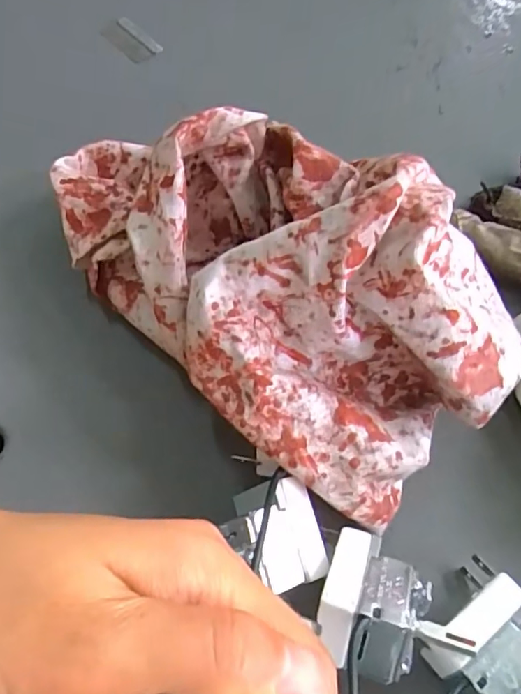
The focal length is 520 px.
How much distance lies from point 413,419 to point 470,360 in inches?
1.31

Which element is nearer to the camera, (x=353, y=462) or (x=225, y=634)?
(x=225, y=634)

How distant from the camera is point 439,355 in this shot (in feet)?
0.577

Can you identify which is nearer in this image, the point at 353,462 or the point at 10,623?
the point at 10,623

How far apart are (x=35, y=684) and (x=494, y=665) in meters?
0.138

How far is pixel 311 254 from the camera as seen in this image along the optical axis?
0.169m

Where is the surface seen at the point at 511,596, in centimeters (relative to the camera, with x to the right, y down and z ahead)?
(8.6, 8.5, 17.4)

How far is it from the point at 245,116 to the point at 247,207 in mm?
36

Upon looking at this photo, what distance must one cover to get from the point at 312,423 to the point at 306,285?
0.162ft

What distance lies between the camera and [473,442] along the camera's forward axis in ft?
0.723

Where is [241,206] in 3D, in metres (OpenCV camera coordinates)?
(-0.008, -0.060, 0.221)

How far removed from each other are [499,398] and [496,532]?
6.2 cm

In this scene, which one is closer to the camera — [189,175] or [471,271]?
[471,271]

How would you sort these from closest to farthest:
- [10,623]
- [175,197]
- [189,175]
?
[10,623]
[175,197]
[189,175]

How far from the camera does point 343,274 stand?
0.545 feet

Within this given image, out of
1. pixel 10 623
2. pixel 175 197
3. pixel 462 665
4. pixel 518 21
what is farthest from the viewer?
pixel 518 21

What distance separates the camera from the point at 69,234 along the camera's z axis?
9.27 inches

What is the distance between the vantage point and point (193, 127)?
0.204 metres

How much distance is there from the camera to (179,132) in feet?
0.655

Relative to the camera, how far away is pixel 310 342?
191 millimetres

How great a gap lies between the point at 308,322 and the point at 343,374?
35 mm

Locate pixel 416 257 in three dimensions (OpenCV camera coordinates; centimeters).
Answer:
(4.9, -2.8, 16.0)

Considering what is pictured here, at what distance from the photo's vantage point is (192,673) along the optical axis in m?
0.105
